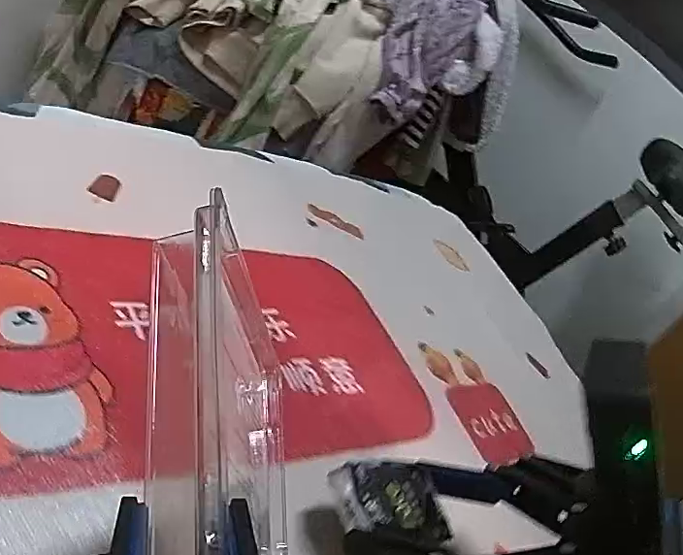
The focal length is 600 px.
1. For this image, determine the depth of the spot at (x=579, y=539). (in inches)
8 inches
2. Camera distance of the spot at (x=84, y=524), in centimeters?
22 centimeters
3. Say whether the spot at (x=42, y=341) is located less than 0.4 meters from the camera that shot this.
yes
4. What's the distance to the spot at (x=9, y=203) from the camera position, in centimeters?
34 centimeters
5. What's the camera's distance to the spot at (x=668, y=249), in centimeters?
135 centimeters
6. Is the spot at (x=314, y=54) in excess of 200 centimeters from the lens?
no
